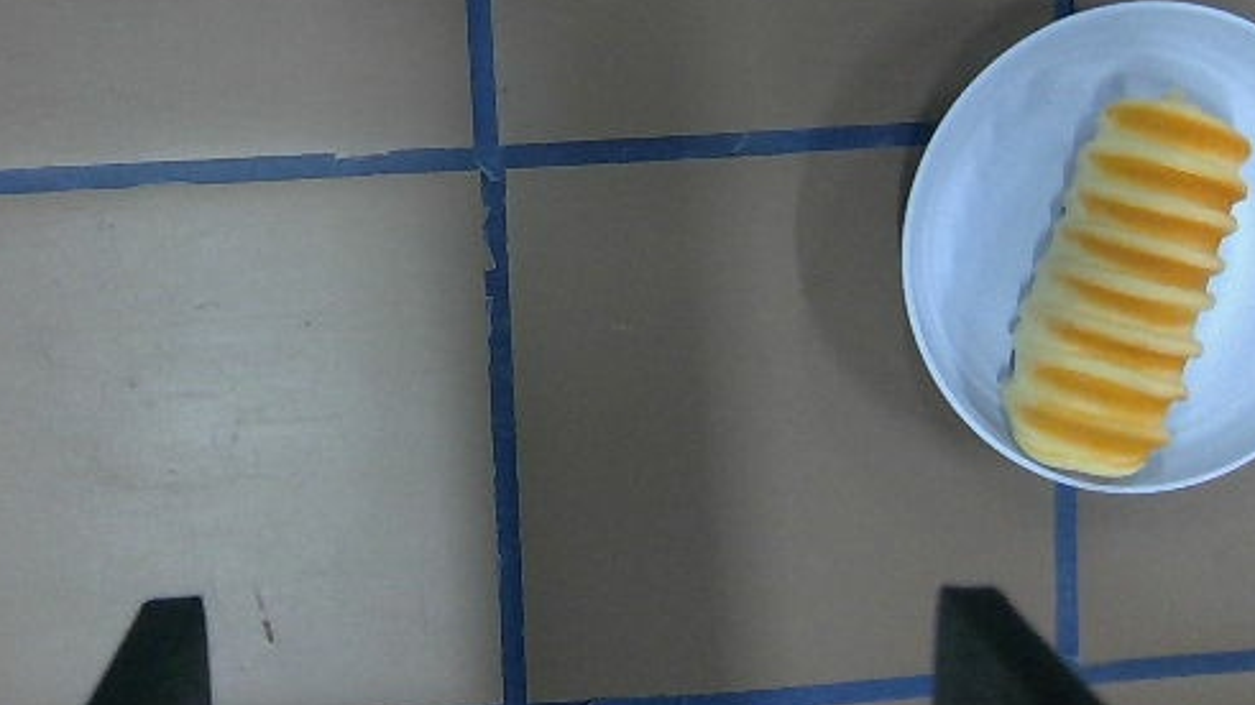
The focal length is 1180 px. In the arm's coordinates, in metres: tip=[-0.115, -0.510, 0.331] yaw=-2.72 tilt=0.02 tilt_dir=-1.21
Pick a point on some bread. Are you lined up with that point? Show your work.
Bread: pixel (1128, 323)
Going straight down, the gripper lands at: (501, 262)
Error right in the image ~ 0.247 m
Error up in the image ~ -0.024 m
Image right, in the arm's axes = (cos(yaw), sin(yaw)) = (cos(-2.72), sin(-2.72)) = (-0.912, -0.409)
Image up, in the arm's axes = (-sin(yaw), cos(yaw)) = (0.409, -0.912)
Move = error right * image right + error up * image up = 0.247 * (-0.912, -0.409) + (-0.024) * (0.409, -0.912) = (-0.235, -0.079) m
Target = tip + move = (-0.115, -0.510) + (-0.235, -0.079) = (-0.350, -0.589) m
Length of the move = sqrt((-0.235)**2 + (-0.079)**2) = 0.248 m
Lined up (within 0.02 m)? 0.248 >= 0.02, so no
